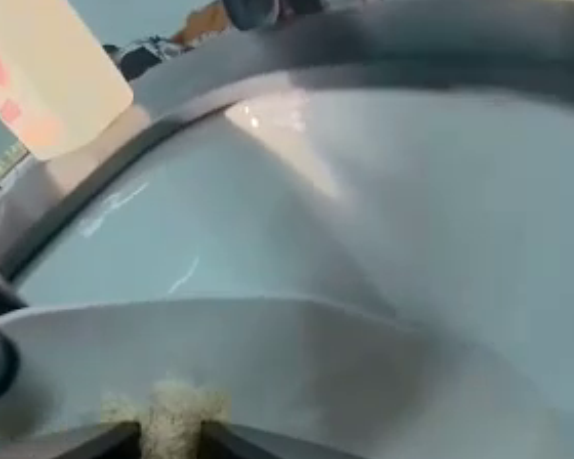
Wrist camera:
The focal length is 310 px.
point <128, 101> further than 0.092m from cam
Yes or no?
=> yes
